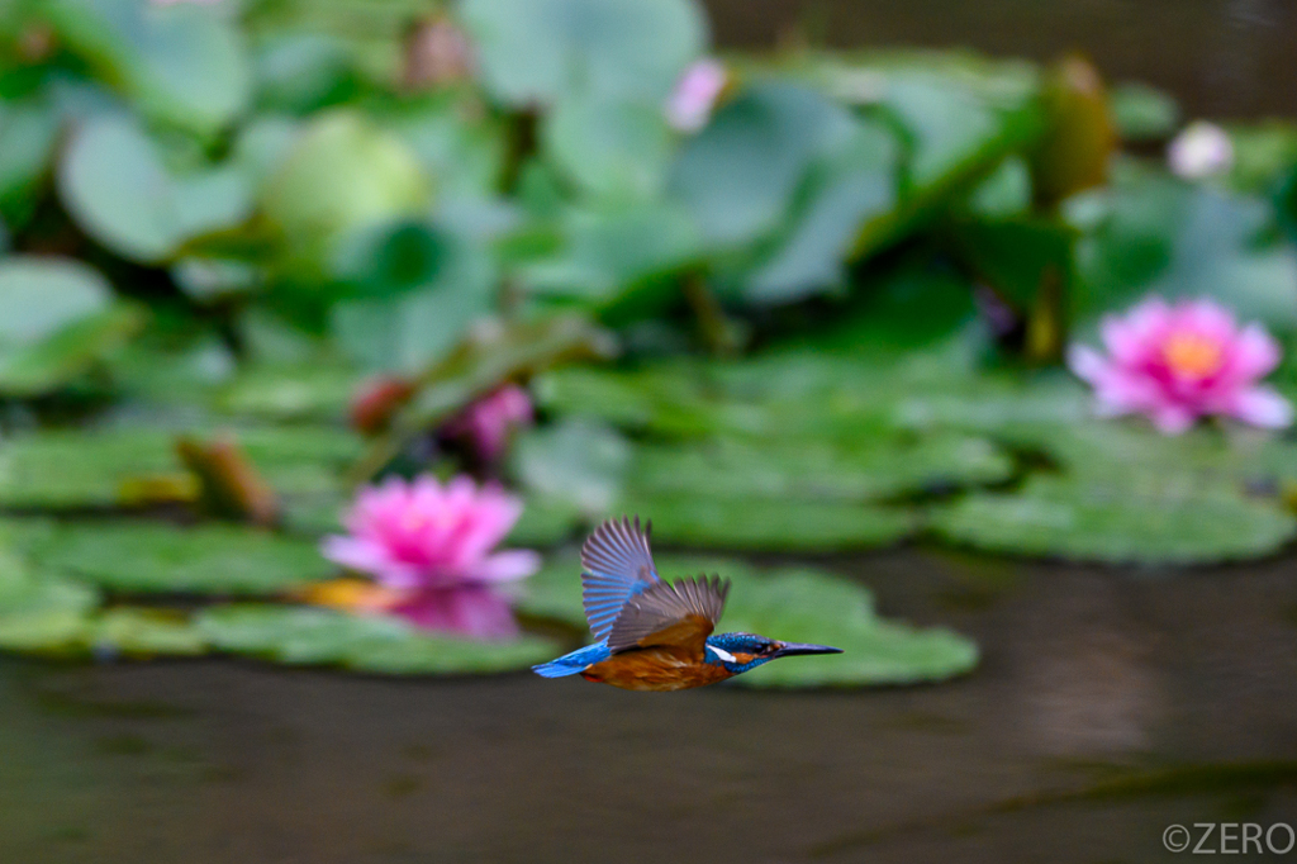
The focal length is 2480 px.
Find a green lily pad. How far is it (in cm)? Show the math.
Pixel: (359, 642)
Edge pixels: (198, 625), (550, 658)
Size in the image = sqrt((550 - 198)^2 + (658 - 625)^2) = 354 px
Physical size ≈ 20.7 cm
Depth = focal length * physical size / size in the image = 2480 * 20.7 / 354 = 145.0 cm
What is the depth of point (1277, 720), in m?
1.387
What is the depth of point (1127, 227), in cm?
212.1
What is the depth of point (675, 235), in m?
2.084
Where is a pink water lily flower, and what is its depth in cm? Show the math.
Pixel: (437, 550)
Edge pixels: (346, 514), (526, 577)
Size in the image = sqrt((526 - 346)^2 + (577 - 514)^2) = 191 px
Physical size ≈ 11.9 cm
Depth = focal length * physical size / size in the image = 2480 * 11.9 / 191 = 154.5 cm
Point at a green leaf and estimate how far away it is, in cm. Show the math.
Pixel: (788, 620)
Edge pixels: (531, 578), (974, 659)
Size in the image = sqrt((974 - 531)^2 + (659 - 578)^2) = 450 px
Physical size ≈ 27.1 cm
Depth = focal length * physical size / size in the image = 2480 * 27.1 / 450 = 149.4 cm
